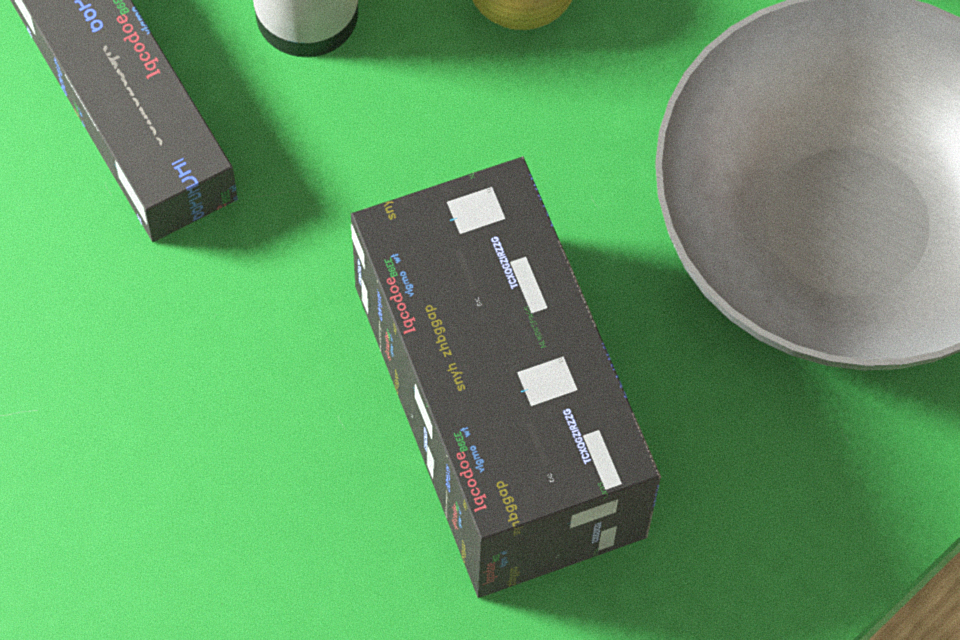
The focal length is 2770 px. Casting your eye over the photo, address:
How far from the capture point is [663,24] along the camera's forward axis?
1392 millimetres

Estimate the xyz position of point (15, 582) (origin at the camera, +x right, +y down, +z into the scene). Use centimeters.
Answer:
(-21.3, 12.1, 127.0)

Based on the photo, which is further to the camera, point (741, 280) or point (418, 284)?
point (741, 280)

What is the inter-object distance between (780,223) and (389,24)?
0.726ft

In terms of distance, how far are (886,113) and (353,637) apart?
371 millimetres

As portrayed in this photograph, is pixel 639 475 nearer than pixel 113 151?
Yes

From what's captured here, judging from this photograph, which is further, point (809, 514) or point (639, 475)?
point (809, 514)

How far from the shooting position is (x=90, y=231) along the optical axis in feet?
4.40

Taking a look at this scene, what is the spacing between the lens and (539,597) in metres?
1.27

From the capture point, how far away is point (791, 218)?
134.6cm

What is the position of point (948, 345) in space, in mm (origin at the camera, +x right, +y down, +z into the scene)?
(218, 12, 1287)

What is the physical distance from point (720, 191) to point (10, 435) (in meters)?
0.36

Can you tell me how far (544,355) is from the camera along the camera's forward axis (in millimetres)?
1228

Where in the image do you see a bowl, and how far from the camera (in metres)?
(824, 179), 1.355 metres

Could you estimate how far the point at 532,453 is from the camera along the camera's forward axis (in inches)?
47.63

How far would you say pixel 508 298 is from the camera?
123.9 cm

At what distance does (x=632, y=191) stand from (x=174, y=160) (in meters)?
0.22

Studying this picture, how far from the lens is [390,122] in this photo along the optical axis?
1368mm
